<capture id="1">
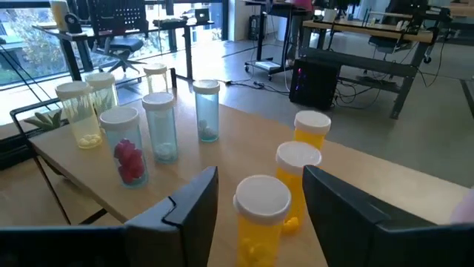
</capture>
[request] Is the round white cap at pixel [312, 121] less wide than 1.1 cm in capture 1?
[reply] Nope.
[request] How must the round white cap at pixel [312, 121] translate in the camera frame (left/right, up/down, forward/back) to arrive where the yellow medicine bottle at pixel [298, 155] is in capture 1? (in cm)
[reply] left by 1.9 / down by 2.2 / back by 3.9
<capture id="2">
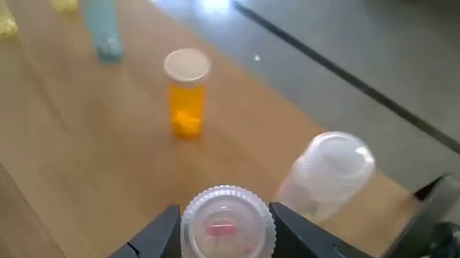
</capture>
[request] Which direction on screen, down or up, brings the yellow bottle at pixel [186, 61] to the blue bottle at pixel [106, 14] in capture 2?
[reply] up
